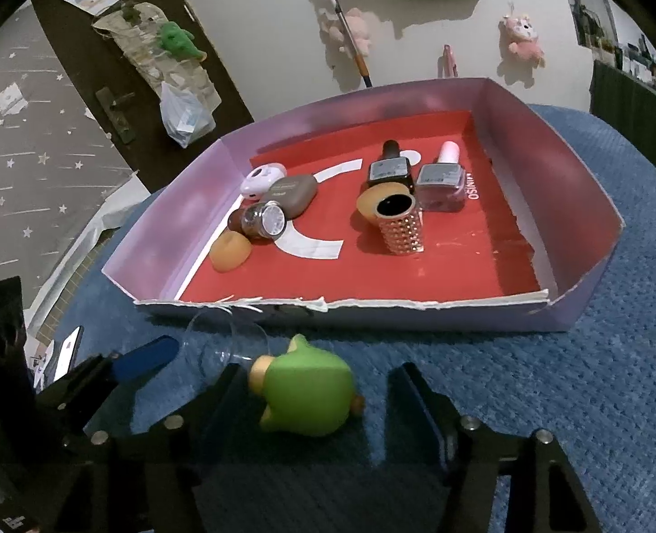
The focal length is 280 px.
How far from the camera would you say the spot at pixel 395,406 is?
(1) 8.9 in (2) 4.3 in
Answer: (2) 4.3 in
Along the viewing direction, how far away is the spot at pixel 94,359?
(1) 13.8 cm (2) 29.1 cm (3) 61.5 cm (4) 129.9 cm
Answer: (1) 13.8 cm
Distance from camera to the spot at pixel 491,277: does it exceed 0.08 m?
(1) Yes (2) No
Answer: (1) Yes
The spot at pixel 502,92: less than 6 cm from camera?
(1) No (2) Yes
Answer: (1) No
